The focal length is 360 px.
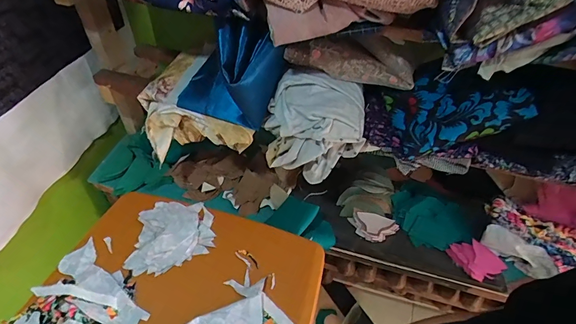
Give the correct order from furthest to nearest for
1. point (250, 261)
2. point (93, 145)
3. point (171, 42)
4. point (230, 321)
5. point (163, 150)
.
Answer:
1. point (93, 145)
2. point (171, 42)
3. point (163, 150)
4. point (250, 261)
5. point (230, 321)

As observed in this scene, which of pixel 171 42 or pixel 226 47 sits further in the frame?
pixel 171 42

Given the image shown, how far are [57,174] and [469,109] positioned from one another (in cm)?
96.5

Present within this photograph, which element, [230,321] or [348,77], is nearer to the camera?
[230,321]

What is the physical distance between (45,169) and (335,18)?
0.786m

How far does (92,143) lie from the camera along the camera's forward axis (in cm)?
103.6

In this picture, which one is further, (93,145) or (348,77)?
(93,145)

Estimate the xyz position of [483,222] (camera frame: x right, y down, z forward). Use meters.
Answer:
(0.478, 0.149, 0.875)

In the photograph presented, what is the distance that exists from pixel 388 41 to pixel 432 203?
446mm

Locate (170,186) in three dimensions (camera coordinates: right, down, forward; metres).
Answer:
(-0.310, 0.065, 0.945)

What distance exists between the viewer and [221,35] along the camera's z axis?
0.655m

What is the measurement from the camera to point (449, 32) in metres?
0.499

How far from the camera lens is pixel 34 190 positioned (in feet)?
2.839

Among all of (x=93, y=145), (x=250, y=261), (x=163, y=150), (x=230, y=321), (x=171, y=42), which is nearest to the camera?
(x=230, y=321)

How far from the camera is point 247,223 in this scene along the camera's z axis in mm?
746

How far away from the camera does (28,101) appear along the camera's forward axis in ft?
2.667

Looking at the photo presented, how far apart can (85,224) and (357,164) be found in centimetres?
79.6

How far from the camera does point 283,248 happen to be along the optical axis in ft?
2.379

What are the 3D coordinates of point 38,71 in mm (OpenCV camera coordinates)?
(-568, -205, 816)

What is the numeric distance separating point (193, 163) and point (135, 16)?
48.4 centimetres

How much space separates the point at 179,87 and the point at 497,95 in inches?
23.79

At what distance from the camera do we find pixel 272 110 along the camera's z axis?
2.357ft

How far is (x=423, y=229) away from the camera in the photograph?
859mm
